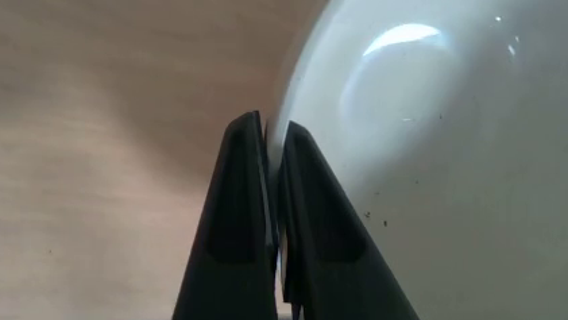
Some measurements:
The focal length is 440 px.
Question: Answer this for the image: the spot at pixel (440, 127) closer to the camera than the spot at pixel (4, 216)? True or false?
Answer: False.

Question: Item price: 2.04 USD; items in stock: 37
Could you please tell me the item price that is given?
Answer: The item price given is 2.04 USD.

Question: Determine whether the spot at pixel (127, 97) is located at a distance greater than 10 centimetres from the camera. True or false?
Answer: True.

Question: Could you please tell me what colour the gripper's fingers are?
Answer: The gripper's fingers are black.

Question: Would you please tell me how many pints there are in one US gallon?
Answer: There are 8 US pints in one US gallon.

Question: Could you estimate how far the large bowl at (479, 146) is from the camera?
Answer: Along the camera's viewing axis, the large bowl at (479, 146) is 16.9 centimetres out.

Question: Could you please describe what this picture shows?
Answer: A dark two-fingered gripper is at the rim of a white, glossy, rounded dish with a few dark specks in it, on a light brown surface that looks like wood.

